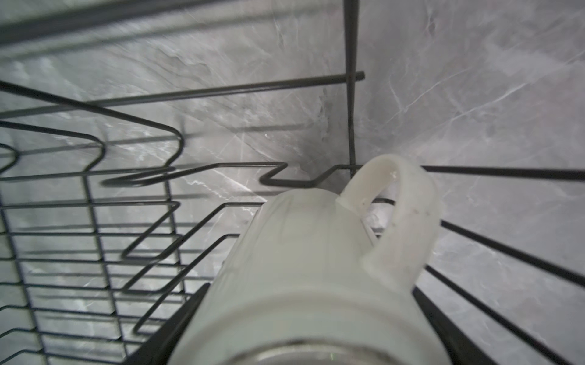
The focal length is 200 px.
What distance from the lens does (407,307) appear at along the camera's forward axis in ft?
0.201

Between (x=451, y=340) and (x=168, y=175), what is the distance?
20.7cm

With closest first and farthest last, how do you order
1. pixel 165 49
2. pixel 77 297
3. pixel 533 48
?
pixel 533 48 → pixel 165 49 → pixel 77 297

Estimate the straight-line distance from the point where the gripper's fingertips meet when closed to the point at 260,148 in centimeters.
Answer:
10.9

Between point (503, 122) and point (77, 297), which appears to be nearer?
point (503, 122)

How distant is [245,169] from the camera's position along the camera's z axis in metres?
0.172

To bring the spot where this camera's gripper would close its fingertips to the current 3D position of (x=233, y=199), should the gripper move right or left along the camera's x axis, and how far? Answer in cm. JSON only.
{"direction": "left", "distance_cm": 6.0}

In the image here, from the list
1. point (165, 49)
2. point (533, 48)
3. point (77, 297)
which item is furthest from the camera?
point (77, 297)

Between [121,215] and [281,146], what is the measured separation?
17.0 centimetres

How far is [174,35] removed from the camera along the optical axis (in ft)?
0.538

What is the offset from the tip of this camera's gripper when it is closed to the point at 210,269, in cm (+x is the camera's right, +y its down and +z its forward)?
(-8.7, 3.0, 9.7)

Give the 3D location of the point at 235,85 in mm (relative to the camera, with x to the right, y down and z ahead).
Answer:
(-53, -69, 163)

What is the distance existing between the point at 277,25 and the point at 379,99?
92 millimetres

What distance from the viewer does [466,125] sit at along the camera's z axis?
0.487 feet

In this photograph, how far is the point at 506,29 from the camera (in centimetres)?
13.7

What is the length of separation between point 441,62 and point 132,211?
0.929 ft

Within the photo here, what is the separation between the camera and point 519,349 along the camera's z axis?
169mm

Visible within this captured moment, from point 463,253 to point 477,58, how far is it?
135 millimetres

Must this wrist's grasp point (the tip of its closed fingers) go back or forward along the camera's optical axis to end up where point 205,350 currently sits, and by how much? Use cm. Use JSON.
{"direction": "back", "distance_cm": 4.1}

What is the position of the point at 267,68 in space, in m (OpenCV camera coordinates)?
(-0.026, -0.079, 0.158)

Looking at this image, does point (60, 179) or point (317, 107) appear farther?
point (60, 179)

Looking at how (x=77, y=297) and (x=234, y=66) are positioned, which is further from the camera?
(x=77, y=297)

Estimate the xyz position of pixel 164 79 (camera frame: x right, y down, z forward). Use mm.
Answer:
(-115, -77, 171)

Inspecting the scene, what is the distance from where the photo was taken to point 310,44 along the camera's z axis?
0.151 meters

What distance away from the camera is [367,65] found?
15.0 cm

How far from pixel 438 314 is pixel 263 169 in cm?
13.6

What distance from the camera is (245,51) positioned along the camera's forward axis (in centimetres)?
15.8
